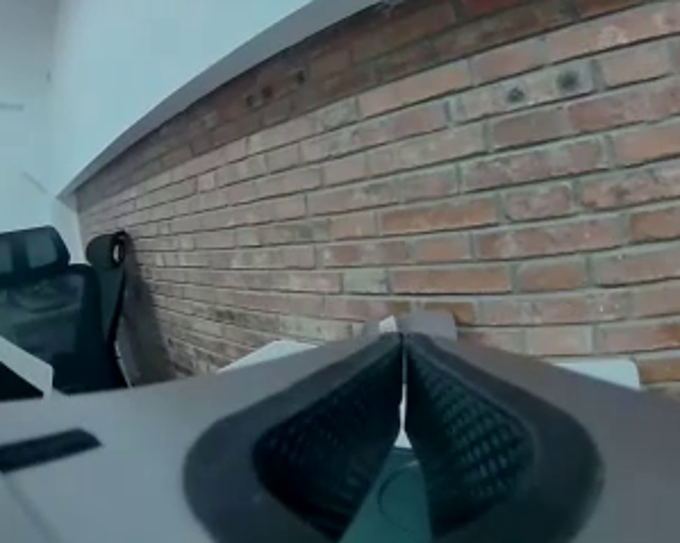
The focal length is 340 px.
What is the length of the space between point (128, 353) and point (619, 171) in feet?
8.131

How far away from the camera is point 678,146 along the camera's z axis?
31.4 centimetres

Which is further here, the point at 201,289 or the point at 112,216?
the point at 112,216

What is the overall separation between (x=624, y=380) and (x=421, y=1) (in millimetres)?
716

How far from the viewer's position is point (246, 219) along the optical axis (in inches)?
36.76

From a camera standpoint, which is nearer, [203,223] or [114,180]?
[203,223]

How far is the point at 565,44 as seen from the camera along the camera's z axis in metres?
0.360

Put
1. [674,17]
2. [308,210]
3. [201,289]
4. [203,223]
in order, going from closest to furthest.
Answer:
[674,17] < [308,210] < [203,223] < [201,289]

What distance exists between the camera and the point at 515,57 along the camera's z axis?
1.359 feet

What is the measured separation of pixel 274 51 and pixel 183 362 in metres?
1.311

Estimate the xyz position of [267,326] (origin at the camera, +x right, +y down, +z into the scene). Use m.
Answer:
(-0.201, 0.153, 0.995)

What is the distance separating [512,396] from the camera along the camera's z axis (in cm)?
7.7

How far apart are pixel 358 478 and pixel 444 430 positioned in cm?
3.1

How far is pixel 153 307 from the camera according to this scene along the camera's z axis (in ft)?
5.155

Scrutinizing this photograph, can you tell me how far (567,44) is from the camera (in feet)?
1.177

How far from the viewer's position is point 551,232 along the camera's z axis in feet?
1.544

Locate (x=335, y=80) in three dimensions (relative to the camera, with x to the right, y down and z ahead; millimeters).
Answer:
(-20, -387, 637)

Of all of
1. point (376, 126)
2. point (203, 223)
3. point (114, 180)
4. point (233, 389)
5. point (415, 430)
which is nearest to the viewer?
point (233, 389)

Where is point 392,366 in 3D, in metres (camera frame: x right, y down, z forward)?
(0.016, 0.031, 0.113)

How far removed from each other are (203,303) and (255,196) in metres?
0.513

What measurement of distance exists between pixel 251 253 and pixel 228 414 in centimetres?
91.2

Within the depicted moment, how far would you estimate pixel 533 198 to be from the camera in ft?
1.548

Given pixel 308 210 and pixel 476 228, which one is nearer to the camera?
pixel 476 228
